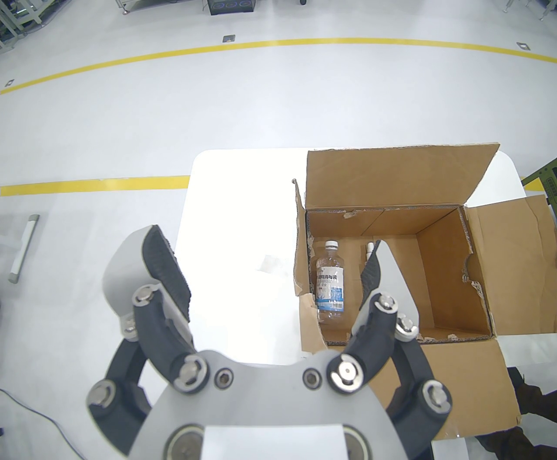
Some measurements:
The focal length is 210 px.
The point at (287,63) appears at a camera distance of one hundred sixty-six centimetres.
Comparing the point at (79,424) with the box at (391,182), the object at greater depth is the point at (79,424).
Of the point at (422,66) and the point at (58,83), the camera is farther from the point at (58,83).
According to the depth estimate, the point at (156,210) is one hundred thirty-two centimetres from the camera.
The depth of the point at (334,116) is one hundred forty-five centimetres.
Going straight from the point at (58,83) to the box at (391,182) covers three hundred eighteen centimetres.
